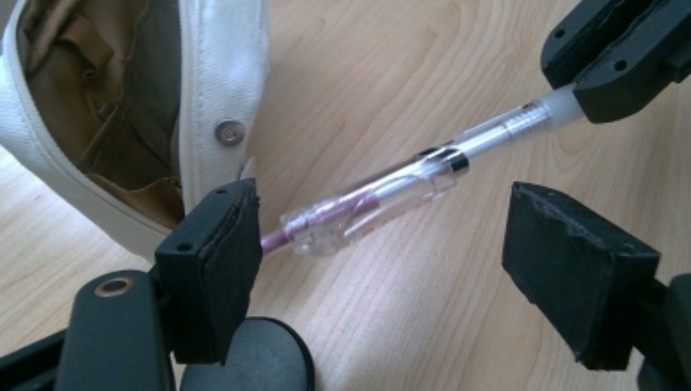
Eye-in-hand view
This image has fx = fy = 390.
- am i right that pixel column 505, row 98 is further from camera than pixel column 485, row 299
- yep
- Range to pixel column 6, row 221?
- 22.6 cm
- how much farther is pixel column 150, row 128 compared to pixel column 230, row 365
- 7.4 cm
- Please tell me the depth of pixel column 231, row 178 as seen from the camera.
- 14.6 cm
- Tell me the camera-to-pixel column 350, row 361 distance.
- 15.3 cm
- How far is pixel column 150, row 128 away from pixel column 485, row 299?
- 19.4 cm
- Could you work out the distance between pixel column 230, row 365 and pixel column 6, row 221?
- 18.6 cm
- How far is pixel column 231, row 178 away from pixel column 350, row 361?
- 8.6 cm
